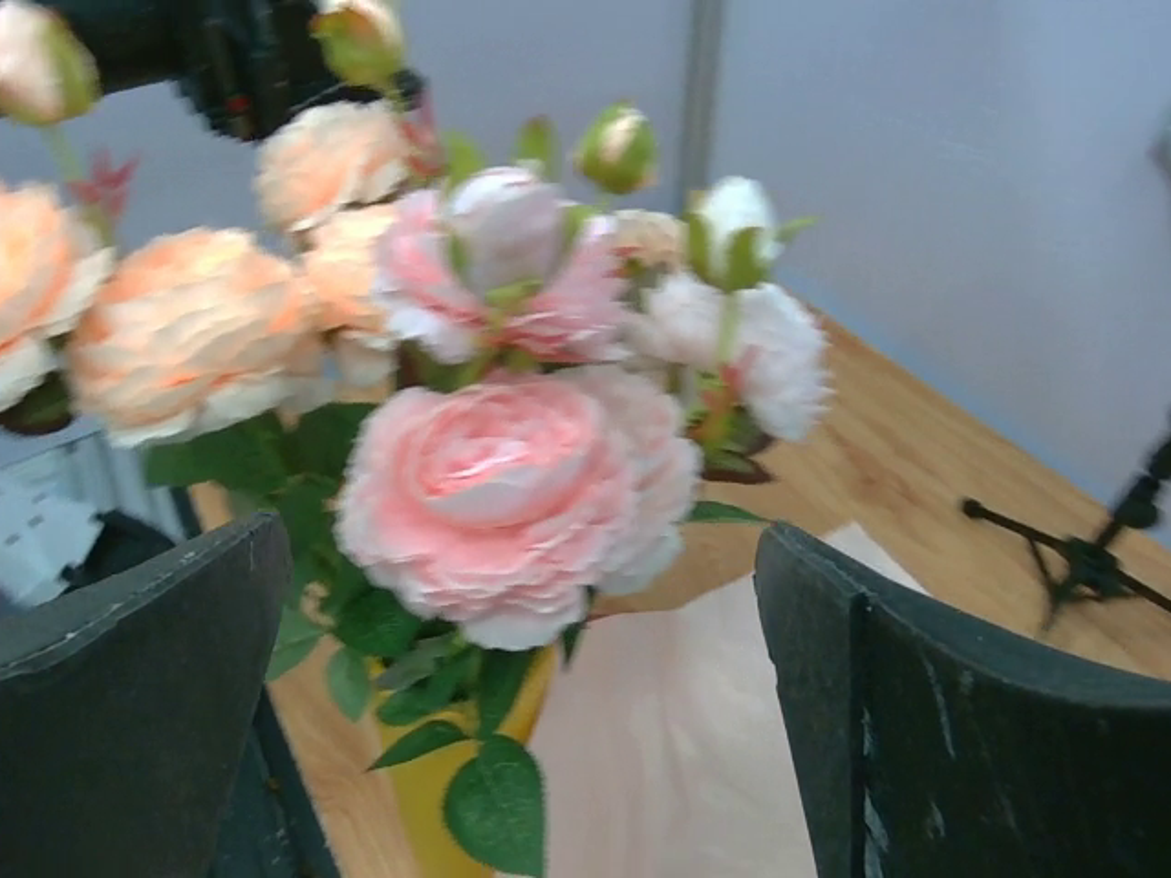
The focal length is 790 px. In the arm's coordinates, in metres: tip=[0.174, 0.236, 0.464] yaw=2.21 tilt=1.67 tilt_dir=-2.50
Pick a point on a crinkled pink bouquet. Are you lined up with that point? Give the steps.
Crinkled pink bouquet: pixel (577, 337)
Where the gripper would land if lowered straight down: (552, 819)
Offset right in the picture: about 0.012 m
Offset up in the picture: about 0.070 m
Picture right, in the arm's axes = (cos(yaw), sin(yaw)) = (cos(2.21), sin(2.21)) = (-0.597, 0.803)
Picture up, in the arm's axes = (-sin(yaw), cos(yaw)) = (-0.803, -0.597)
Move = offset right * picture right + offset up * picture up = 0.012 * (-0.597, 0.803) + 0.070 * (-0.803, -0.597) = (-0.063, -0.032) m
Target = tip + move = (0.174, 0.236) + (-0.063, -0.032) = (0.111, 0.204) m
Distance to move = sqrt((-0.063)^2 + (-0.032)^2) = 0.071 m
Lined up (within 0.02 m)? 0.071 >= 0.02, so no
